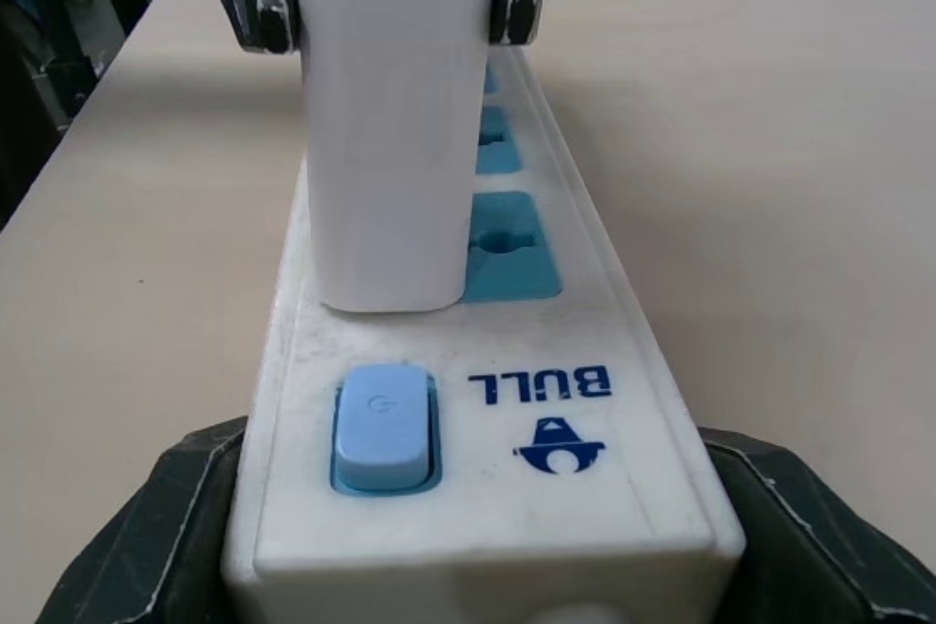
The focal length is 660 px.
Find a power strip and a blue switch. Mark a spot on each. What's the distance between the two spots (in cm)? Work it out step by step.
Power strip: pixel (574, 523), depth ≈ 6.8 cm
Blue switch: pixel (386, 409), depth ≈ 7.6 cm
Gap in the image plane ≈ 2.3 cm
Depth gap = 7.6 − 6.8 = 0.8 cm
Total distance = √(gap in the image plane² + depth gap²) = √(2.3² + 0.8²) = 2.4 cm
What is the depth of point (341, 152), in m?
0.08
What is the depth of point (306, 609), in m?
0.07
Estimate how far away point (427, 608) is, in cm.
7.0
